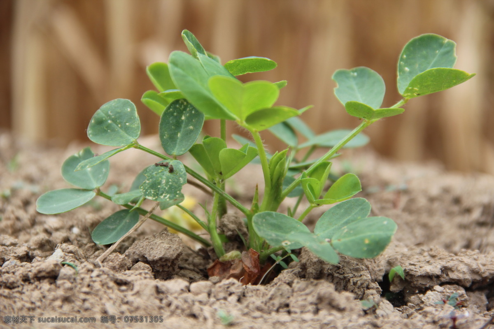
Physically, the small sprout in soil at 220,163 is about 168 millimetres in length.
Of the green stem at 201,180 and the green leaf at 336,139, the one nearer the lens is the green stem.
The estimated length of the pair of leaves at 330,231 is 48 millimetres.
